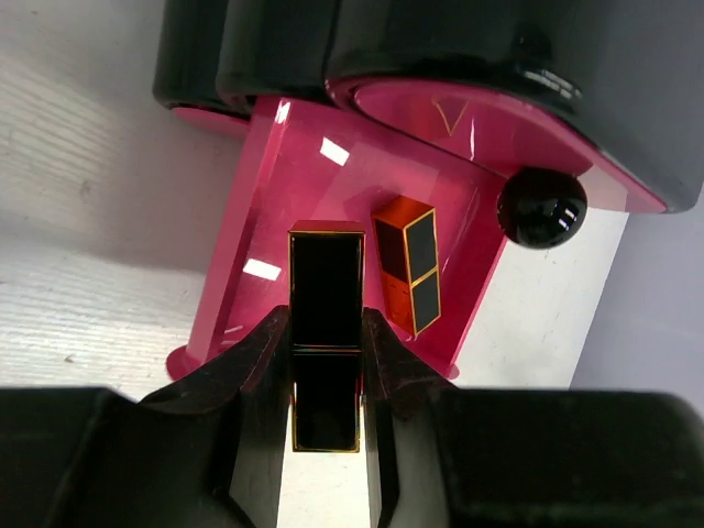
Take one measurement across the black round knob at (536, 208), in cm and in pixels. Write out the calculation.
True size ≈ 2.9 cm
Edges: (499, 199), (583, 219)
Size in pixels = √((583 − 499)² + (219 − 199)²) = 86 px
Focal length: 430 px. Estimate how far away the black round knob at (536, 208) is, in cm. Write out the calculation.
Distance = focal length × true size ÷ size in pixels = 430 × 2.9 ÷ 86 = 14.5 cm
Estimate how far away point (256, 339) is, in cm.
11.0
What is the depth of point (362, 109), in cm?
11.9
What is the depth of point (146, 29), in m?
0.19
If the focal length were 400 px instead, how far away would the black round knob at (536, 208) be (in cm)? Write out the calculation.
Distance = focal length × true size ÷ size in pixels = 400 × 2.9 ÷ 86 = 13.5 cm
